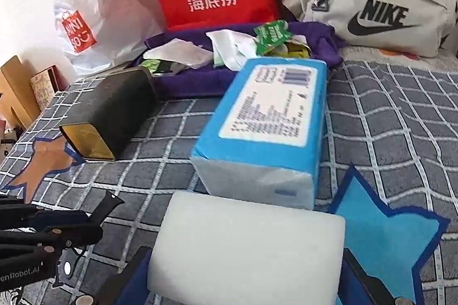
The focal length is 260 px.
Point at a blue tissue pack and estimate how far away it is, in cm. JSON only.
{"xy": [258, 148], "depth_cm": 17.3}
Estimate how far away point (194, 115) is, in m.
0.30
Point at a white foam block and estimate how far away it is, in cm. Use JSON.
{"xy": [260, 263], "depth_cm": 9.7}
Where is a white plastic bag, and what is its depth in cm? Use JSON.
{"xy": [102, 25], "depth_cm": 37.1}
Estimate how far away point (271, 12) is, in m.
0.40
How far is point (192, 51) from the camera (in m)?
0.39
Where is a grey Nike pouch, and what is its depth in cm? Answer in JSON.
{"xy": [370, 6], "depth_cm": 32.2}
